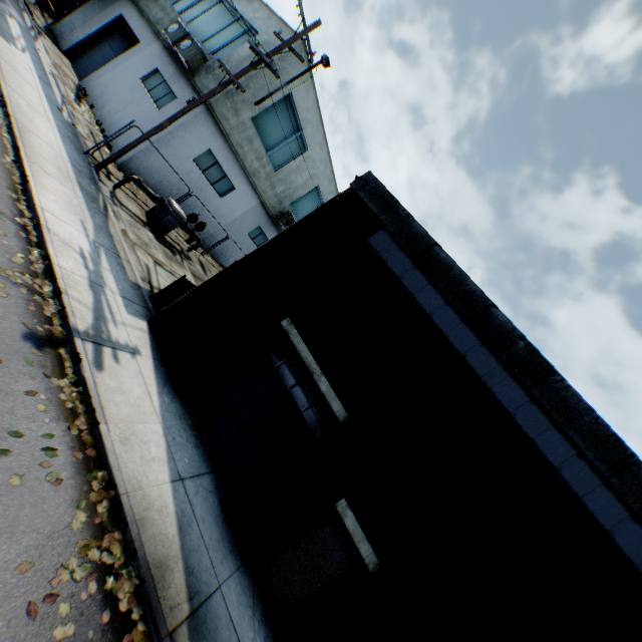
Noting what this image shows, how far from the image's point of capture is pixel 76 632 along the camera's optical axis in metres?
3.50

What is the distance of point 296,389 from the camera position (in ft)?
25.2

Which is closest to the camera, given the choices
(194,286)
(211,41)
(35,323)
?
(35,323)

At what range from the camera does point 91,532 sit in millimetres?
4266

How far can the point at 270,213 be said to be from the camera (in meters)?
21.3

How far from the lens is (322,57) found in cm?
1488

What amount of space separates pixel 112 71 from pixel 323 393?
20499 mm

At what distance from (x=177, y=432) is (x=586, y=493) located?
7.20m

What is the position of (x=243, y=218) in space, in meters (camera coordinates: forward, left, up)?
(20.61, 4.99, 6.60)

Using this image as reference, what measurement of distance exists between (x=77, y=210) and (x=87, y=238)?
1116 mm

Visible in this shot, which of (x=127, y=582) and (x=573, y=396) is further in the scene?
(x=573, y=396)

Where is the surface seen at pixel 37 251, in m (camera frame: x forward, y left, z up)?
(6.55, 5.78, 1.42)

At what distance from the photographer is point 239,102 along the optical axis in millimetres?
14703

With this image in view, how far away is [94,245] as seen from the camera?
8453mm

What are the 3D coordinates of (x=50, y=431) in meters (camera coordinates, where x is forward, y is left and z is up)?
(4.57, 3.85, -1.58)

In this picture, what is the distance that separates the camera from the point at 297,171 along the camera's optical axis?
19641mm

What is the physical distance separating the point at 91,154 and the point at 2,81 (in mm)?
3219

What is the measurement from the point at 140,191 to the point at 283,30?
9.91 metres

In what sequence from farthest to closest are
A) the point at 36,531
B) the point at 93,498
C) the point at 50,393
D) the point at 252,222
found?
the point at 252,222 → the point at 50,393 → the point at 93,498 → the point at 36,531

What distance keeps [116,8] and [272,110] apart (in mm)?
12275

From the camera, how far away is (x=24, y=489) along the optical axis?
3.86 meters

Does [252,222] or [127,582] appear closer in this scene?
[127,582]

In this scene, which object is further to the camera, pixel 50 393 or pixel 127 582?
pixel 50 393
